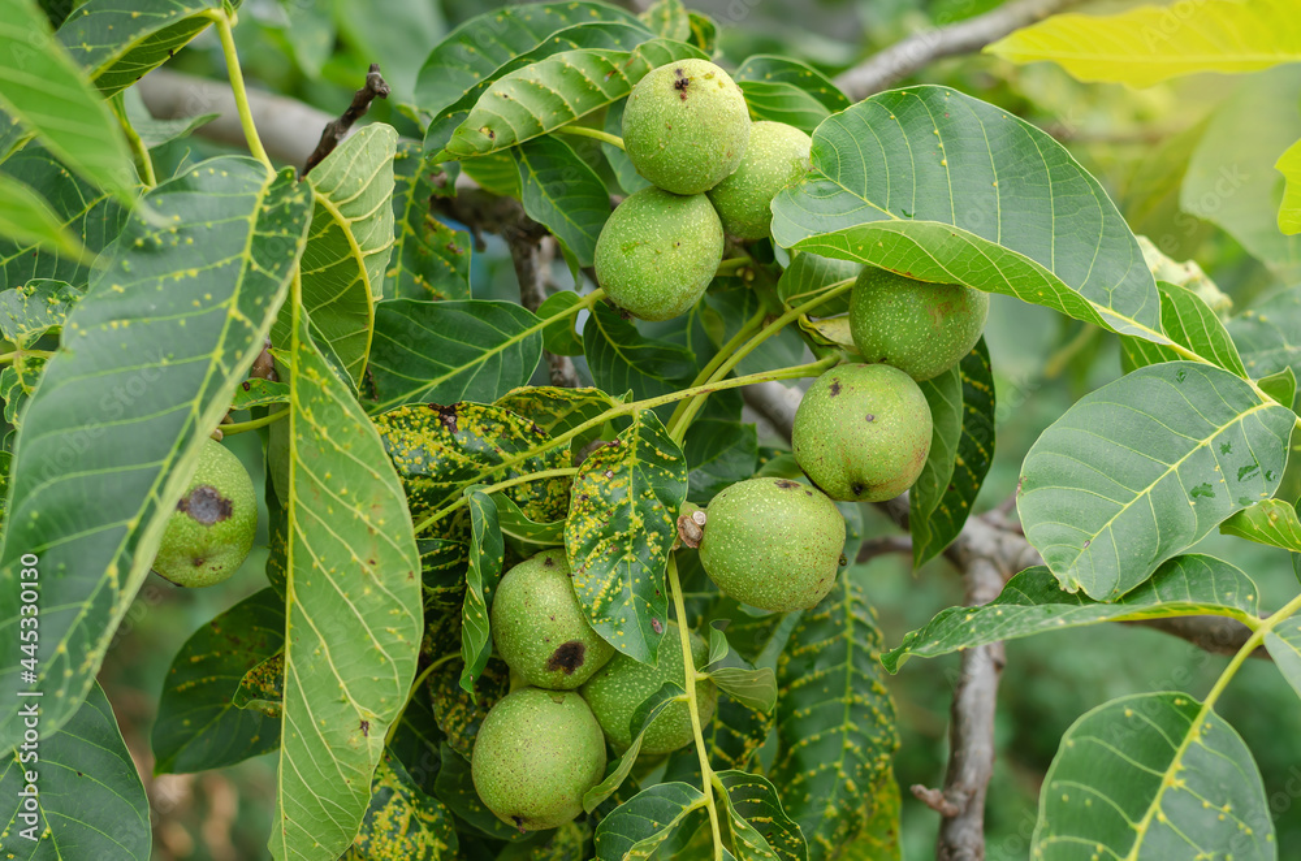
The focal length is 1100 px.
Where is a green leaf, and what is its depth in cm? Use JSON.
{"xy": [968, 207], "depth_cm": 36.5}
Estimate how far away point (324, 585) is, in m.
0.316
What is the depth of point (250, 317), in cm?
28.0
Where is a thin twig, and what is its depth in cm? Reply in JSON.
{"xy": [349, 117], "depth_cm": 43.0}
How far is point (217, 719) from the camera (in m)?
0.481
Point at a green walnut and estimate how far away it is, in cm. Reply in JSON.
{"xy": [210, 522], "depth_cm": 35.7}
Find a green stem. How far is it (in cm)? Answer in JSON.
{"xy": [626, 411], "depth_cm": 37.9}
